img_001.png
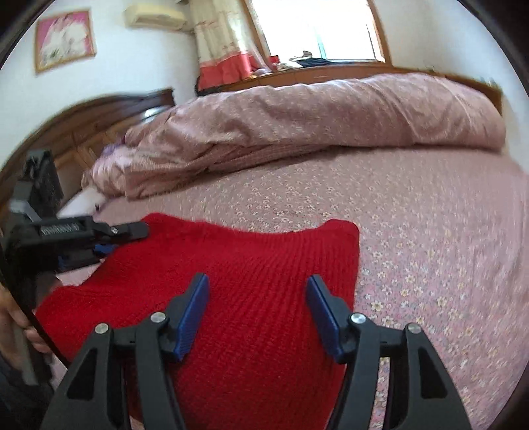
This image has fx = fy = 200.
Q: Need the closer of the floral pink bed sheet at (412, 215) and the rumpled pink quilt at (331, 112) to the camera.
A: floral pink bed sheet
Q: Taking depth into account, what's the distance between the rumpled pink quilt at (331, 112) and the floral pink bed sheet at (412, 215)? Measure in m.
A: 0.263
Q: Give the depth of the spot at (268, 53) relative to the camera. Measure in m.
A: 1.796
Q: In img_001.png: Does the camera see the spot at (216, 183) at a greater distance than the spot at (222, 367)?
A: yep
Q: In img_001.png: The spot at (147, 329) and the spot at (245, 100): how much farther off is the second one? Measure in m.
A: 0.326
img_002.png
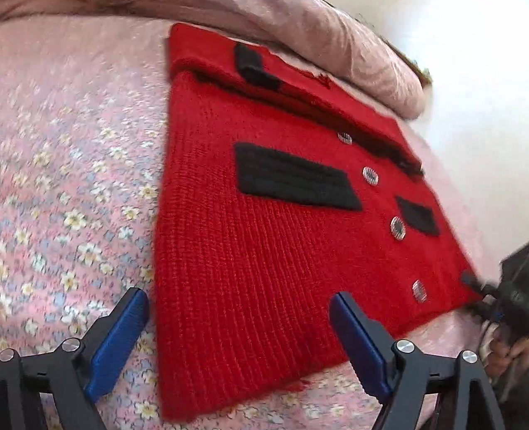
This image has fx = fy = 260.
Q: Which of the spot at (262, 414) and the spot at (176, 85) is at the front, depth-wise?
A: spot at (262, 414)
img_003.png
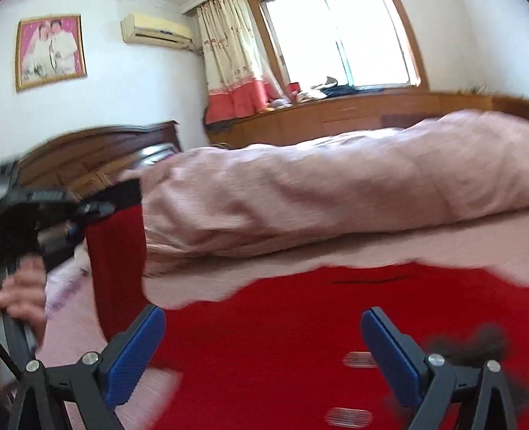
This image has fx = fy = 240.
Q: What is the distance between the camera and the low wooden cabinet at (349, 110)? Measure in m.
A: 1.812
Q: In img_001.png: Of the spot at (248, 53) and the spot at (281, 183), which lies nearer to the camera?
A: spot at (281, 183)
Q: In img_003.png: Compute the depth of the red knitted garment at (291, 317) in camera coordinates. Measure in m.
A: 0.297
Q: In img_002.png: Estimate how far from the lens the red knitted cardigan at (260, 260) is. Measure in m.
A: 0.136
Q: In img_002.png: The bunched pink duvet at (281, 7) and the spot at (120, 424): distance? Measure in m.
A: 0.577
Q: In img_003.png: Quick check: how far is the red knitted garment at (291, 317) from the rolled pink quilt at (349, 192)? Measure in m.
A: 0.219
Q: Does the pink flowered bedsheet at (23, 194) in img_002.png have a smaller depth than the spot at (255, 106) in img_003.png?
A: yep
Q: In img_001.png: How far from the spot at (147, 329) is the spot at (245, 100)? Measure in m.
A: 0.457
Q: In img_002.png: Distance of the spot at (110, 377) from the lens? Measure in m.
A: 0.056
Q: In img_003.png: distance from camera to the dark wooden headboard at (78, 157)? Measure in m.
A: 1.087
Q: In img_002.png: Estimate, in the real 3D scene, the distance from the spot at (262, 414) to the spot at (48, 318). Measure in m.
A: 0.108
